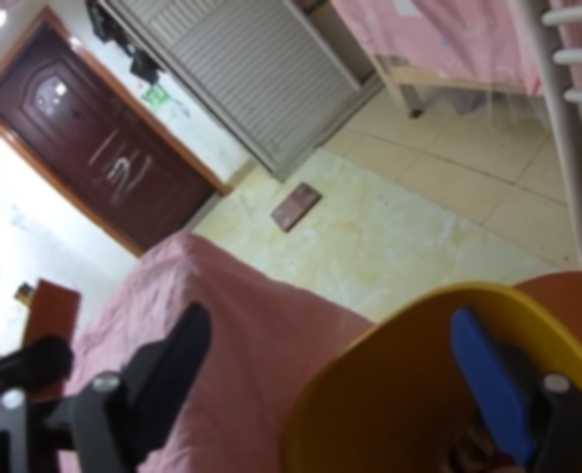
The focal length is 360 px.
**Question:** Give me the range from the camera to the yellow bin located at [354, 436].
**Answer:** About 0.3 m.

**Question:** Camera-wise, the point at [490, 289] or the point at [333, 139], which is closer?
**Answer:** The point at [490, 289] is closest.

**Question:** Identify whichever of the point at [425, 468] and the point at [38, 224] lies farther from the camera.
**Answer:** Probably the point at [38, 224].

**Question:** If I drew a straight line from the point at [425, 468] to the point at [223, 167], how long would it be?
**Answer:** I'd say 2.5 m.

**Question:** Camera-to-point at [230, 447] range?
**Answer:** 0.2 m from the camera.

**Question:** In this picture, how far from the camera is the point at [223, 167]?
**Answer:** Close to 2.7 m.

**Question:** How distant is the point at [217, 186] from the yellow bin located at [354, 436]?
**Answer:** Around 2.5 m.

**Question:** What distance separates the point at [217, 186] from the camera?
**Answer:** It's roughly 2.7 m from the lens.

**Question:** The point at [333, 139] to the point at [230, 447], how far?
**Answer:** Around 2.0 m, point to point.

